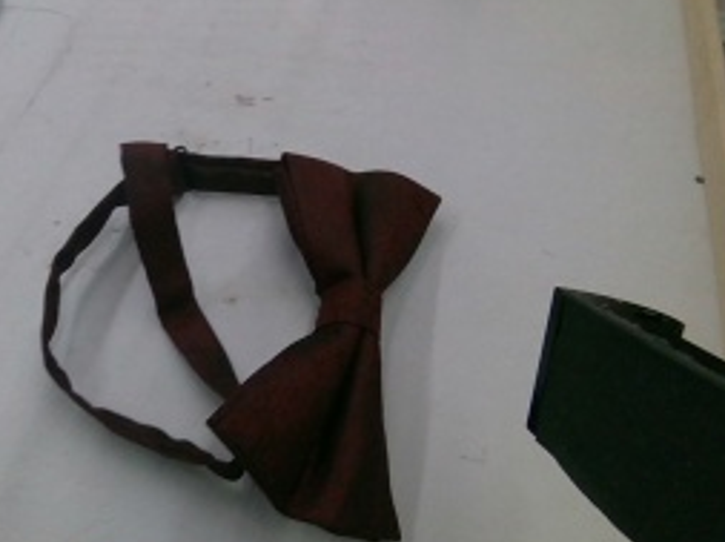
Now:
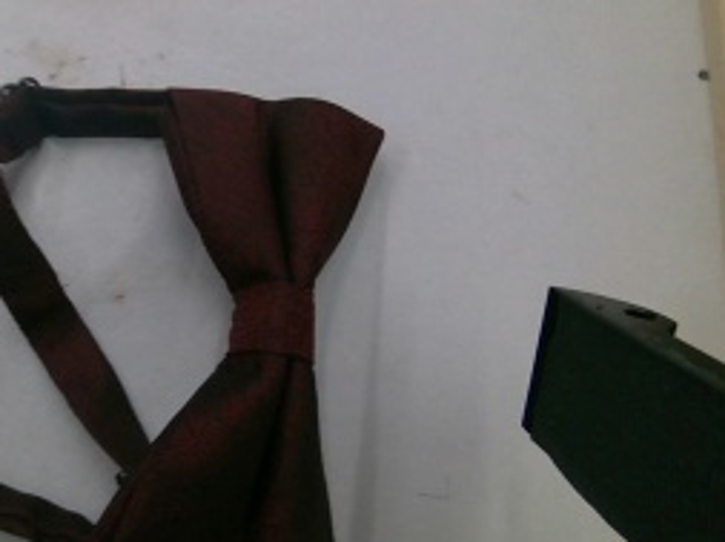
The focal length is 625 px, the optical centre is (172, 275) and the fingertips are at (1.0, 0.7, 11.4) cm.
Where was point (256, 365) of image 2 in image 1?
[336, 331]
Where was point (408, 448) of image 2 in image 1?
[453, 423]
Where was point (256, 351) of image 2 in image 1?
[337, 322]
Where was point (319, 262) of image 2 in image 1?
[388, 273]
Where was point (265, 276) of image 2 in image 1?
[346, 274]
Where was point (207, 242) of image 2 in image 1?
[305, 254]
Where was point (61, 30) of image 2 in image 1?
[203, 123]
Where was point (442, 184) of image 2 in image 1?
[487, 241]
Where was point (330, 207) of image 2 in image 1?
[398, 238]
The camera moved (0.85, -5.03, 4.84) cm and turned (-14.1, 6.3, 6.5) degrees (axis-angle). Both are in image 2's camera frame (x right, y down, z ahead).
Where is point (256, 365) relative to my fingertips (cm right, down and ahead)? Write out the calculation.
In image 1: (336, 331)
Lens distortion: small
With the camera's turn undone = (336, 331) rotated by (14.1, -6.3, -6.5) degrees = (262, 162)
Parallax in y = 162 - 365 = -203 px
Pixels from centre = 162 - 275 = -113 px
Depth = (focal length * move down - pixels from centre * move ahead) / parallax = (625 * (-5.03) - (-113) * 4.84) / (-203) = (-3143.75 - (-546.92)) / (-203) = -2596.83 / (-203) = 12.8 cm
Right of the camera = (x - centre x) * depth / focal length = (256 - 172) * 12.8 / 625 = 1.7 cm
Down from the camera = (y - centre y) * depth / focal length = (365 - 275) * 12.8 / 625 = 1.8 cm
From the fingertips = (right, down, depth) - fingertips = (1.7, 1.8, 12.8) - (1.0, 0.7, 11.4) = (0.7, 1.1, 1.4) cm
Between the fingers? maybe
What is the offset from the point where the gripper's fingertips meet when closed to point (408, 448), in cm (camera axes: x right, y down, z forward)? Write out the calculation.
In image 1: (453, 423)
Lens distortion: small
With the camera's turn undone = (453, 423) rotated by (14.1, -6.3, -6.5) degrees = (374, 237)
Parallax in y = 237 - 448 = -211 px
Pixels from centre = 237 - 275 = -38 px
Depth = (focal length * move down - pixels from centre * move ahead) / parallax = (625 * (-5.03) - (-38) * 4.84) / (-211) = (-3143.75 - (-183.92)) / (-211) = -2959.83 / (-211) = 14.0 cm
Right of the camera = (x - centre x) * depth / focal length = (408 - 172) * 14.0 / 625 = 5.3 cm
Down from the camera = (y - centre y) * depth / focal length = (448 - 275) * 14.0 / 625 = 3.9 cm
From the fingertips = (right, down, depth) - fingertips = (5.3, 3.9, 14.0) - (1.0, 0.7, 11.4) = (4.3, 3.2, 2.6) cm
Between the fingers? no
